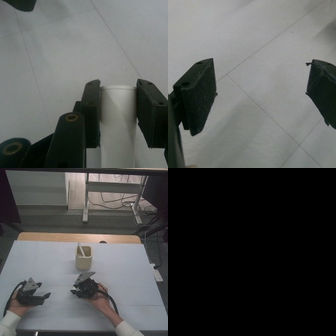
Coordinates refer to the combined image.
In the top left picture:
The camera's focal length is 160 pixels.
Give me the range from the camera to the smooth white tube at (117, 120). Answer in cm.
8.8 cm

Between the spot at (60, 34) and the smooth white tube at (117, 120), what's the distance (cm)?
12.6 cm

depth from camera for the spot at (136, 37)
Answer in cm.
16.6 cm

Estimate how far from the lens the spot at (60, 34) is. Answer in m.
0.179 m

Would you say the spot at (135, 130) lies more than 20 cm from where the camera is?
nope

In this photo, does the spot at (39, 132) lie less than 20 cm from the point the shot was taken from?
yep

